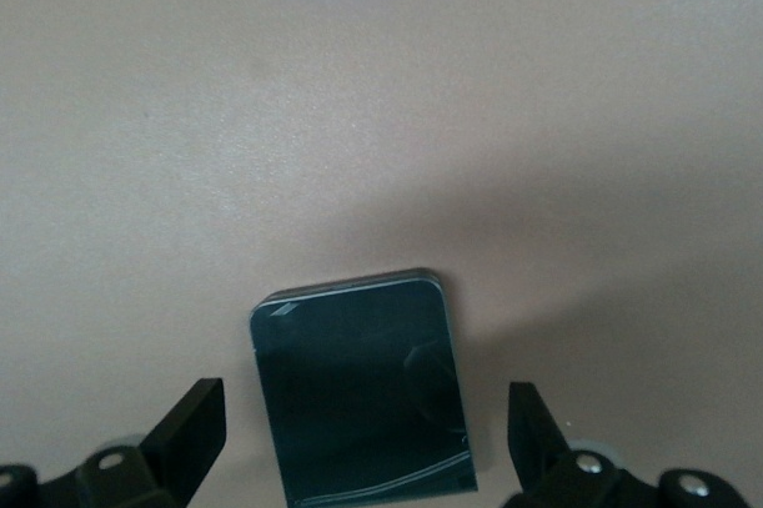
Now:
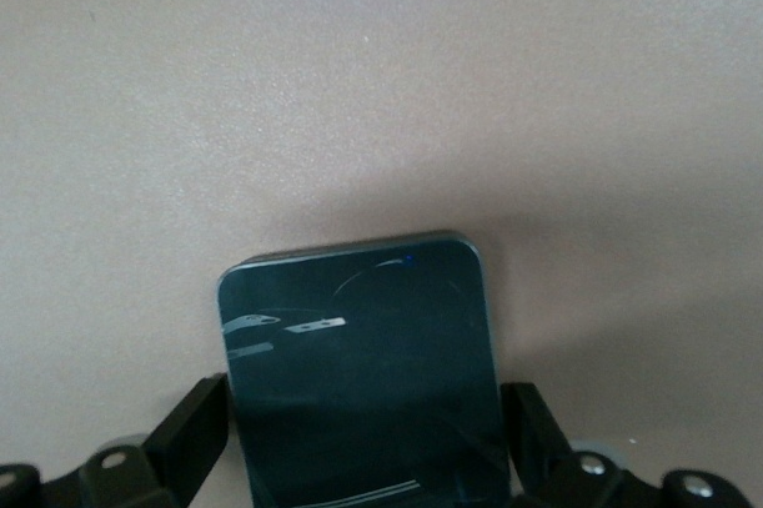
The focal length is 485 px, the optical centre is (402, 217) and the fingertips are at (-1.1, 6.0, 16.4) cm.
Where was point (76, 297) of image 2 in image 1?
[140, 327]
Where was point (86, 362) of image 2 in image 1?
[149, 375]
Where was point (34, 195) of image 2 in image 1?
[105, 251]
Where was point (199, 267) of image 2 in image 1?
[232, 301]
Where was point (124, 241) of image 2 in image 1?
[174, 283]
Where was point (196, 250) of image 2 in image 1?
[230, 288]
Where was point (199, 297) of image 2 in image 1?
[233, 324]
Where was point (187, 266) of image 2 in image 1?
[223, 300]
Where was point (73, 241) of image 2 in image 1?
[136, 284]
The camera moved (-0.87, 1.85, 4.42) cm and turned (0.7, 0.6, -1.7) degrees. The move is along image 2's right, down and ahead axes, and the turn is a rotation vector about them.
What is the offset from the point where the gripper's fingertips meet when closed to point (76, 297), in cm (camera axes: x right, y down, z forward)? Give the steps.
In image 1: (140, 327)
Lens distortion: small
With the camera's turn undone = (140, 327) rotated by (-0.7, -0.6, 1.7) degrees = (129, 326)
Disparity in x = 129 - 76 = 53 px
Pixels from centre = 129 - 402 = -273 px
Depth = (focal length * move right - pixels from centre * move ahead) / disparity = (485 * (-0.87) - (-273) * 4.42) / 53 = (-421.95 - (-1206.66)) / 53 = 784.71 / 53 = 14.8 cm
Right of the camera = (x - centre x) * depth / focal length = (76 - 402) * 14.8 / 485 = -9.9 cm
Down from the camera = (y - centre y) * depth / focal length = (297 - 217) * 14.8 / 485 = 2.4 cm
Offset = (right, down, depth) - fingertips = (-9.9, 2.4, 14.8) - (-1.1, 6.0, 16.4) = (-8.8, -3.6, -1.6) cm
If I closed now, would that point be between the fingertips? no
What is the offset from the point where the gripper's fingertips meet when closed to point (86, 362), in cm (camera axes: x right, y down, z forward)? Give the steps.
In image 1: (149, 375)
Lens distortion: small
With the camera's turn undone = (149, 375) rotated by (-0.7, -0.6, 1.7) degrees = (137, 375)
Disparity in x = 137 - 86 = 51 px
Pixels from centre = 137 - 402 = -265 px
Depth = (focal length * move right - pixels from centre * move ahead) / disparity = (485 * (-0.87) - (-265) * 4.42) / 51 = (-421.95 - (-1171.3)) / 51 = 749.35 / 51 = 14.7 cm
Right of the camera = (x - centre x) * depth / focal length = (86 - 402) * 14.7 / 485 = -9.6 cm
Down from the camera = (y - centre y) * depth / focal length = (362 - 217) * 14.7 / 485 = 4.4 cm
Offset = (right, down, depth) - fingertips = (-9.6, 4.4, 14.7) - (-1.1, 6.0, 16.4) = (-8.5, -1.6, -1.7) cm
If I closed now, would that point be between the fingertips? no
